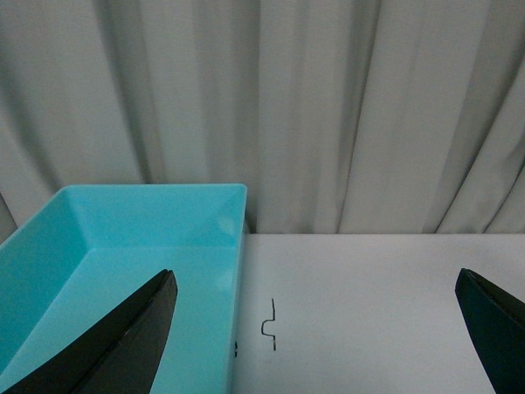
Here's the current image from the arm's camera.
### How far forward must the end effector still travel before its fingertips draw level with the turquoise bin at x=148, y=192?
32.0 centimetres

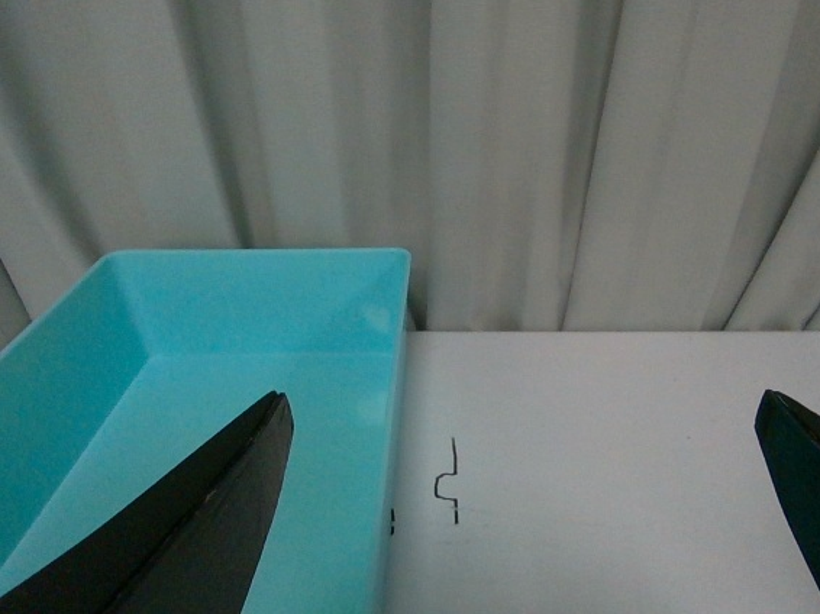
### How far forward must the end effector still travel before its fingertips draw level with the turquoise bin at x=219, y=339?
32.1 centimetres

